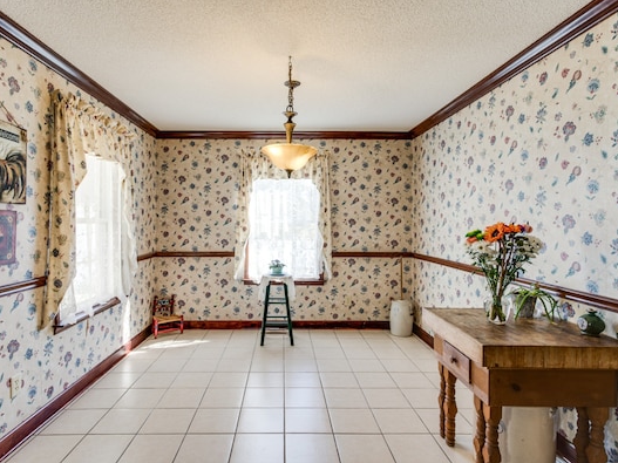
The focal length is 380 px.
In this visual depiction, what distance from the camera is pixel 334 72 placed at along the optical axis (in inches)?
116

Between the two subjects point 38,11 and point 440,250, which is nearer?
point 38,11

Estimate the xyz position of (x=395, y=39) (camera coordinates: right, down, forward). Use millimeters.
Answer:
(541, -1208, 2429)

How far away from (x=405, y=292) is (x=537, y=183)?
8.82 ft

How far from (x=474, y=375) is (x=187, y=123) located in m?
3.86

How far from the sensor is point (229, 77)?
301 cm

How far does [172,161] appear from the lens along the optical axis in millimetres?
4803

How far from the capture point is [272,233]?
4.90 meters

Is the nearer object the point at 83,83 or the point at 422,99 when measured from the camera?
the point at 83,83

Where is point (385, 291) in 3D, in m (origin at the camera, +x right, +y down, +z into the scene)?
(0.97, 0.77, 5.00)

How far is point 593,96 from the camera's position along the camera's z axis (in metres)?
2.14

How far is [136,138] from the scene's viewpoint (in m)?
4.13

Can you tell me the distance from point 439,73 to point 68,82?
9.34ft

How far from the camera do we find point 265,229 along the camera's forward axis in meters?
4.90

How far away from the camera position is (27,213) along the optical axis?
236cm

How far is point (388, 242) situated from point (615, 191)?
3072mm

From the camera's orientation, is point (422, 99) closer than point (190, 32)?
No

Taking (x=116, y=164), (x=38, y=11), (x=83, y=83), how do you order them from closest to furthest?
(x=38, y=11), (x=83, y=83), (x=116, y=164)

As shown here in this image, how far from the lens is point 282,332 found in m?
4.78

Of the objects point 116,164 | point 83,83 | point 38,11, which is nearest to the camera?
point 38,11

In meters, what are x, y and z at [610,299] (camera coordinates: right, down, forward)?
(1.50, 0.34, 2.00)

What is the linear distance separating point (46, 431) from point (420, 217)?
4.10 m

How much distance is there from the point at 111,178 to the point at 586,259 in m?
3.78
